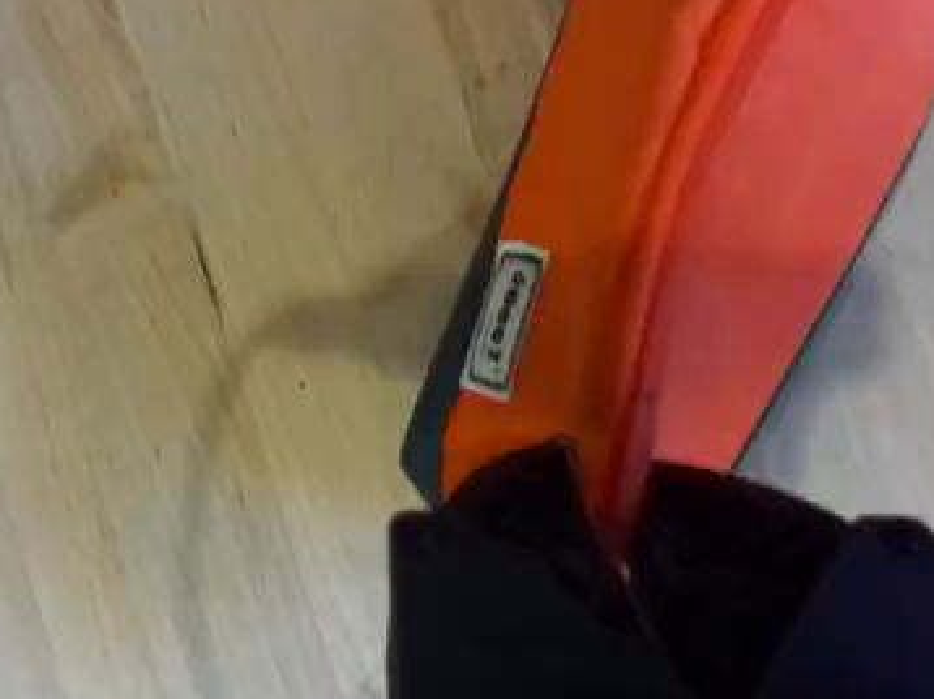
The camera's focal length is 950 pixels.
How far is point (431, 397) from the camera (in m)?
0.271
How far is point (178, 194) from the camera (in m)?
0.297
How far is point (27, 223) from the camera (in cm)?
30.9
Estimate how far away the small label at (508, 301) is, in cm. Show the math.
Actual span ≈ 3.8 cm
Endpoints: (482, 396), (525, 243)
Span in the image = sqrt((525 - 482)^2 + (396 - 243)^2) = 159 px
Depth = focal length * actual span / span in the image = 950 * 3.8 / 159 = 22.7 cm
